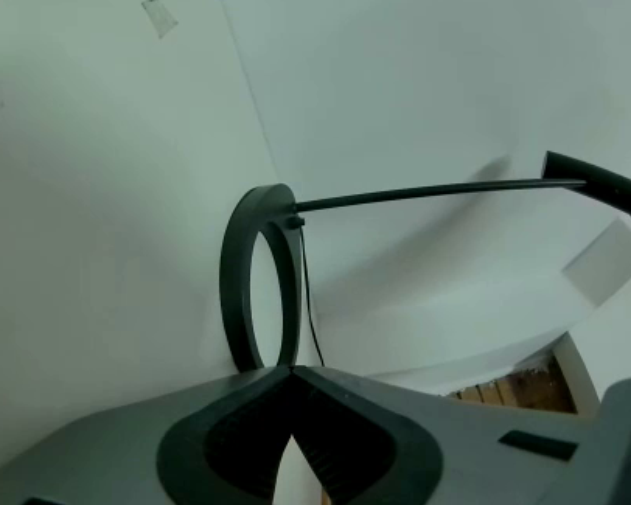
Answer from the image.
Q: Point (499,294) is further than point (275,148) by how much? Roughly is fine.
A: About 218 mm.
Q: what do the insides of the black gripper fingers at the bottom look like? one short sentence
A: they have fine ridges on their dark inner surfaces.
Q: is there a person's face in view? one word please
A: no
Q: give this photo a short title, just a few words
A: black ring and rod, pale walls
